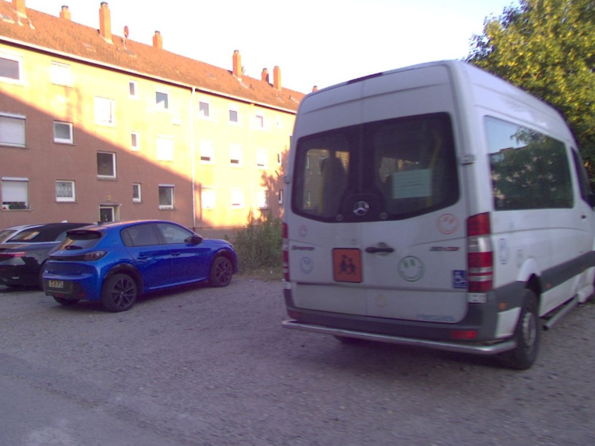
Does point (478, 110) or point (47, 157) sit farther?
point (47, 157)

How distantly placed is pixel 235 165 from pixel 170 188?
7.85 m

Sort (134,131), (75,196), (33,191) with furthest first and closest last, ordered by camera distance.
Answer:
(134,131), (75,196), (33,191)

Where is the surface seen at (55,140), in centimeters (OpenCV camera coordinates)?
(-1165, -390, 2357)

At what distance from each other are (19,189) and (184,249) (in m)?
16.3

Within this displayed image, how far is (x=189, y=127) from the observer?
3072 centimetres

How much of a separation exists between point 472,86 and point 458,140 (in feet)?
1.41

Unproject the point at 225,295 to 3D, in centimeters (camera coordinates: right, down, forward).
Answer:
(-133, 129, 933)

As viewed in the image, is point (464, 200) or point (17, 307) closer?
point (464, 200)

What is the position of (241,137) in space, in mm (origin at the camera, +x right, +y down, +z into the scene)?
(-3843, -5673, 35036)

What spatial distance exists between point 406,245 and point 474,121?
103 cm

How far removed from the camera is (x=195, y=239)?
31.6 ft

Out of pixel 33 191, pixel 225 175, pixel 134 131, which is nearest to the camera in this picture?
pixel 33 191

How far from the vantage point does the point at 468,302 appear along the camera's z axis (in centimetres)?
401

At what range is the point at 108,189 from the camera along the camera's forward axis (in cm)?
2570

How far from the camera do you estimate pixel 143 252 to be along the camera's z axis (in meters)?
8.52

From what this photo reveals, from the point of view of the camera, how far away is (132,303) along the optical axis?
814 centimetres

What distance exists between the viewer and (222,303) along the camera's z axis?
8.67 m

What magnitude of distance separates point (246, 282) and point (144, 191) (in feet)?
60.3

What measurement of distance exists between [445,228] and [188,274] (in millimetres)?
6279

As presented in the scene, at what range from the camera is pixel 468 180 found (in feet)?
13.2

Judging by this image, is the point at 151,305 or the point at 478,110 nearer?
the point at 478,110

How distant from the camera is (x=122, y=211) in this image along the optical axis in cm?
2638
